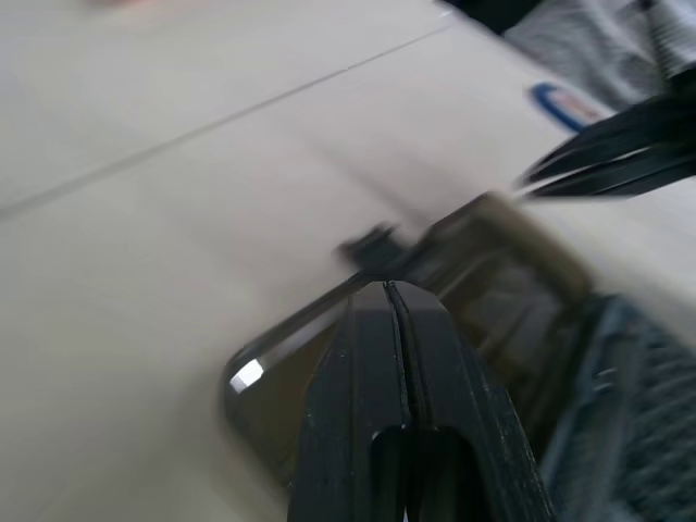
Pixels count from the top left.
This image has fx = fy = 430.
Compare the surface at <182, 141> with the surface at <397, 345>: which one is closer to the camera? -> The surface at <397, 345>
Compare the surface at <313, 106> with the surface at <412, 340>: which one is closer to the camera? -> The surface at <412, 340>
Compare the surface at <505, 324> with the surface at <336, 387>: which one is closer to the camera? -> The surface at <336, 387>
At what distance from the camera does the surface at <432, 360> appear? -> Approx. 6.5 cm
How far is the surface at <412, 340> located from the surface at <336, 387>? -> Approx. 1.5 cm
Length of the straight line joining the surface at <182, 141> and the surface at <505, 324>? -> Approx. 17.3 cm
